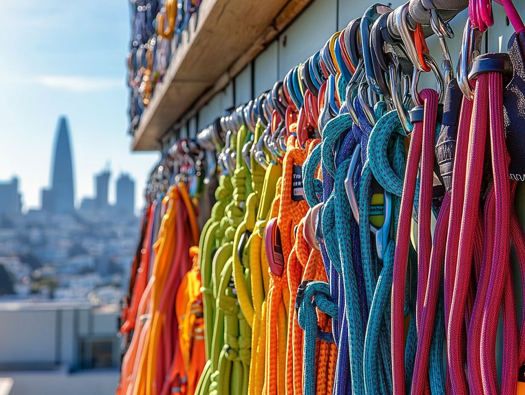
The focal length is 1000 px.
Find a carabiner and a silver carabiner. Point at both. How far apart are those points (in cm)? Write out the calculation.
Carabiner: pixel (368, 44), depth ≈ 119.4 cm
Silver carabiner: pixel (468, 57), depth ≈ 104.4 cm
Gap in the image plane ≈ 9.6 cm
Depth gap = 119.4 - 104.4 = 15.0 cm
Distance = √(gap in the image plane² + depth gap²) = √(9.6² + 15.0²) = 17.8 cm
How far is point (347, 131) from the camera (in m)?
1.236
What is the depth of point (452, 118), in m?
1.061
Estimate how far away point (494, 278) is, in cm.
99.6
